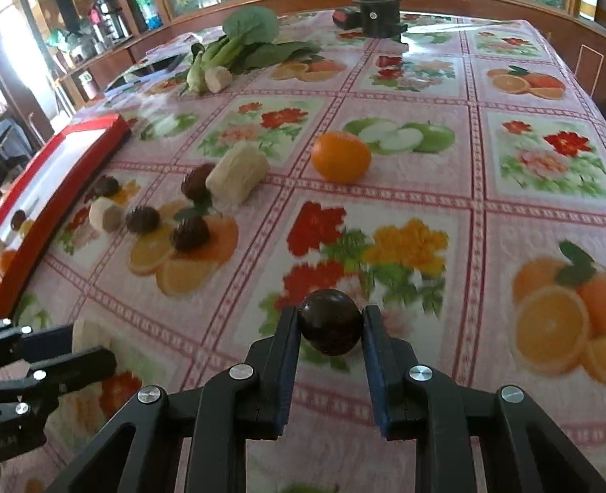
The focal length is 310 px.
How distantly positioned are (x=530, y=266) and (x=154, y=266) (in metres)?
0.22

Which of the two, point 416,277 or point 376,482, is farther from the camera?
point 416,277

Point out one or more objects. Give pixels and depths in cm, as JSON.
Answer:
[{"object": "dark round fruit", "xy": [329, 321], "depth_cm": 11.0}]

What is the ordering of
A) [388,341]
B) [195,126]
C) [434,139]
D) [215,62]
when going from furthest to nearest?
[215,62]
[195,126]
[434,139]
[388,341]

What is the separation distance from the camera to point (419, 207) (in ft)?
0.55

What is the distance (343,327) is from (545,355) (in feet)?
0.31

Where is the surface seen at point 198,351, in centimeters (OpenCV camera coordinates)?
(-5.5, 5.4, 14.6)

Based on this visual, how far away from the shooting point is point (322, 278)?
6.14 inches

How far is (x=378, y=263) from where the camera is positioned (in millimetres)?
153

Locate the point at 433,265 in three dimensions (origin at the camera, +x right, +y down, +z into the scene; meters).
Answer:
(0.065, 0.010, 0.143)

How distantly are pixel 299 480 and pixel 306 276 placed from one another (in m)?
0.10

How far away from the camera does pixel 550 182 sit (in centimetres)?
14.5

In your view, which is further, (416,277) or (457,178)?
(457,178)

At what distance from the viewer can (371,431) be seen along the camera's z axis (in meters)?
0.11

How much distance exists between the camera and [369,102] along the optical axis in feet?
0.80

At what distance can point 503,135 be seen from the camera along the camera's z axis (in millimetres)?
180

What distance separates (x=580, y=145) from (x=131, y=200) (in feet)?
1.20

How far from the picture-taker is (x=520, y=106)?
193mm
